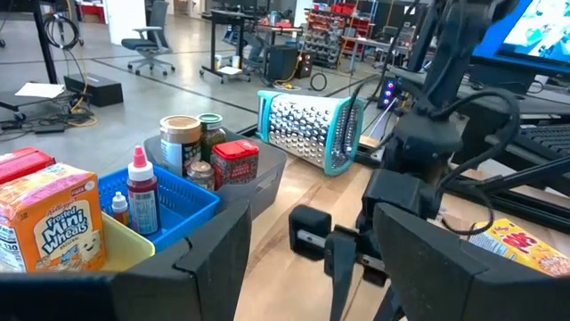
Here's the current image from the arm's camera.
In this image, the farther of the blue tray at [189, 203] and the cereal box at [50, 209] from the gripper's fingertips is the blue tray.
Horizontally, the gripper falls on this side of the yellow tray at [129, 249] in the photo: right
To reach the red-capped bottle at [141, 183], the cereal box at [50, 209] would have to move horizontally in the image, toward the right.
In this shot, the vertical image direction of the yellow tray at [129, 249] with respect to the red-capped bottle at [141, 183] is down.
